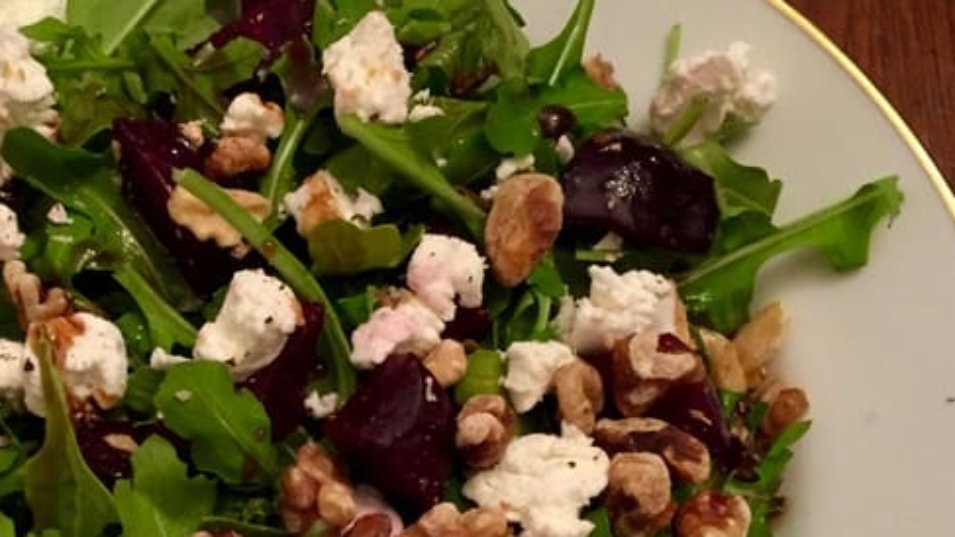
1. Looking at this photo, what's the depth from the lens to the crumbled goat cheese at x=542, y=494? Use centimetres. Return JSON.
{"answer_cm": 38.3}
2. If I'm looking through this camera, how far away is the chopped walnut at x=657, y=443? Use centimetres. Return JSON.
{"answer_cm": 39.3}
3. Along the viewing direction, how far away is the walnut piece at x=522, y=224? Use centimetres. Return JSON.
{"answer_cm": 40.1}
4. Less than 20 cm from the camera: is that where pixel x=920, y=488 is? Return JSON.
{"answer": false}
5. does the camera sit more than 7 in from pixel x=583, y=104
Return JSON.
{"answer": true}
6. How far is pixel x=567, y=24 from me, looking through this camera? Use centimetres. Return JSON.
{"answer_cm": 43.3}
